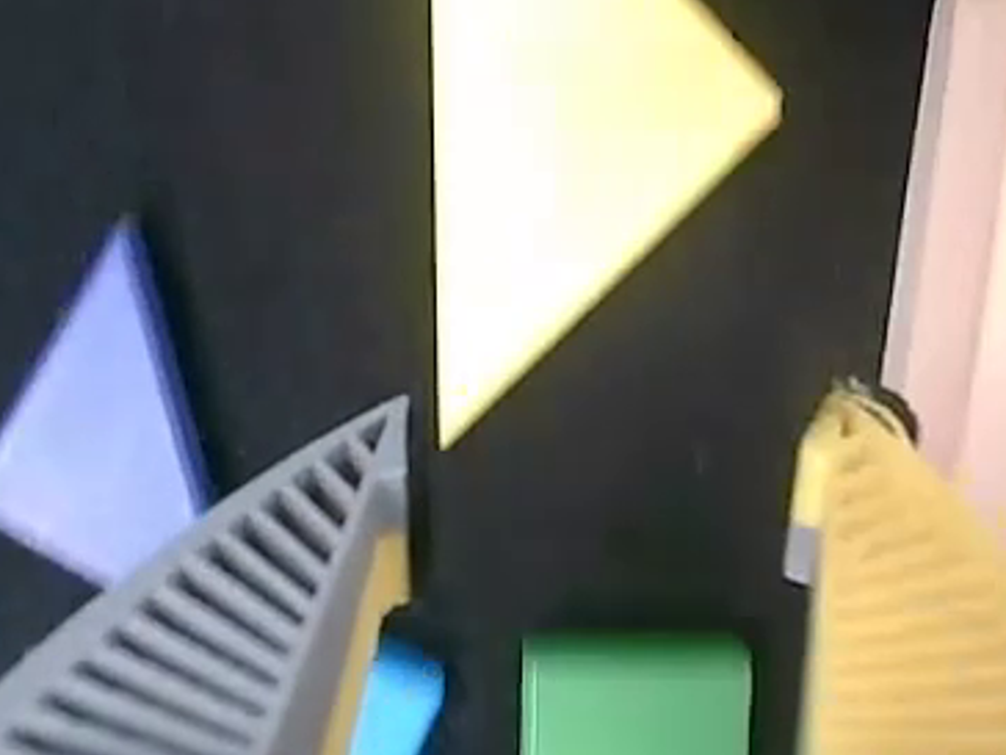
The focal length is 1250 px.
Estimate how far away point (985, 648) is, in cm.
9.2
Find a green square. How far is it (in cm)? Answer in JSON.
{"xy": [637, 720], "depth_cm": 18.7}
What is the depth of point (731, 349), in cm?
18.8
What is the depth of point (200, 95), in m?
0.18
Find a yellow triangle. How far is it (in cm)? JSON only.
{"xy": [595, 98], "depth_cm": 17.9}
